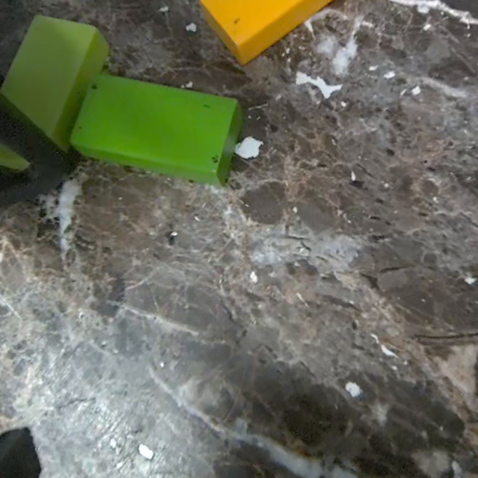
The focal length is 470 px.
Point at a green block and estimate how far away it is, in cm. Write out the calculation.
Pixel: (144, 125)
Edge pixels: (80, 110), (234, 144)
Span in the image = sqrt((234 - 80)**2 + (144 - 110)**2) = 158 px
Physical span ~ 6.2 cm
Distance from the camera = focal length * physical span / span in the image = 470 * 6.2 / 158 = 18.4 cm
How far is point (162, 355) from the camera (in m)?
0.166
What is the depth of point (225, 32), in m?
0.188
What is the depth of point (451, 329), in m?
0.158
